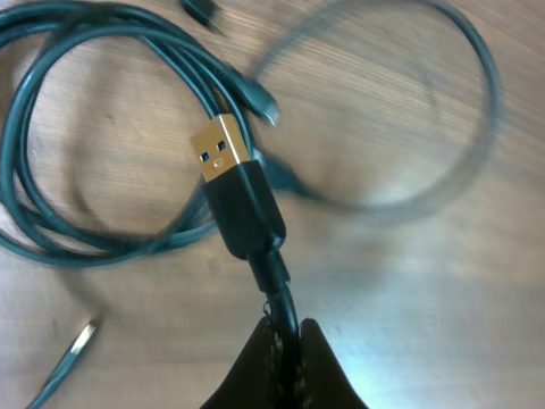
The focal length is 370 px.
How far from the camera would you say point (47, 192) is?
202 mm

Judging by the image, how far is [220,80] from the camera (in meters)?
0.220

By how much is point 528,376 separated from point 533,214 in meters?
0.214

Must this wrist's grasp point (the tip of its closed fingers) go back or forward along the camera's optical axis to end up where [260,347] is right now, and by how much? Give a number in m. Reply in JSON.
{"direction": "back", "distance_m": 0.021}

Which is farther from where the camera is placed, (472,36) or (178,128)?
(472,36)

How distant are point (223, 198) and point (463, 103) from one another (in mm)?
276

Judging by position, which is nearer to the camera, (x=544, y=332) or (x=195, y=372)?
(x=195, y=372)

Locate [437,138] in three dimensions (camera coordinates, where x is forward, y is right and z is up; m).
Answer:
(0.299, 0.137, 0.055)

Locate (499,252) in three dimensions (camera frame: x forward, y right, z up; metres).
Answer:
(0.360, 0.230, -0.049)

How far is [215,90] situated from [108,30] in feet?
0.203

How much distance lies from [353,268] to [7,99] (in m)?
0.245

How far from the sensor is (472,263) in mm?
347

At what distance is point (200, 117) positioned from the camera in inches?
8.83

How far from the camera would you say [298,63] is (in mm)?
240

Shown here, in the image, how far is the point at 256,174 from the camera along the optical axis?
0.106 m

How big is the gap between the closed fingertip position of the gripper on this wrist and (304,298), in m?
0.190

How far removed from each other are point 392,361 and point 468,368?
11.4 cm

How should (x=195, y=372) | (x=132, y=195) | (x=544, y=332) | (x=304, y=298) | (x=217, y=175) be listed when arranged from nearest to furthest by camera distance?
(x=217, y=175) < (x=132, y=195) < (x=195, y=372) < (x=304, y=298) < (x=544, y=332)

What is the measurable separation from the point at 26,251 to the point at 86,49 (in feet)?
0.369

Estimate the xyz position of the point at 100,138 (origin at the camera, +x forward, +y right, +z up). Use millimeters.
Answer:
(206, -94, 36)

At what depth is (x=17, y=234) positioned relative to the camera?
0.659 feet

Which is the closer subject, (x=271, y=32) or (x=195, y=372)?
(x=271, y=32)

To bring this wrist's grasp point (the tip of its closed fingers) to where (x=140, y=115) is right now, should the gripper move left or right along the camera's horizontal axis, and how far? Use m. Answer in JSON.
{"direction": "left", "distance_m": 0.078}

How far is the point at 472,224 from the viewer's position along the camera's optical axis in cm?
33.6

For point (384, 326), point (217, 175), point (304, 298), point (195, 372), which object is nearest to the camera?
point (217, 175)

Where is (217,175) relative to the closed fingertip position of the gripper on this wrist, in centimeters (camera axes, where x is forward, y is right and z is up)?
(1.2, -2.0, 4.2)

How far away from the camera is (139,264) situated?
228mm
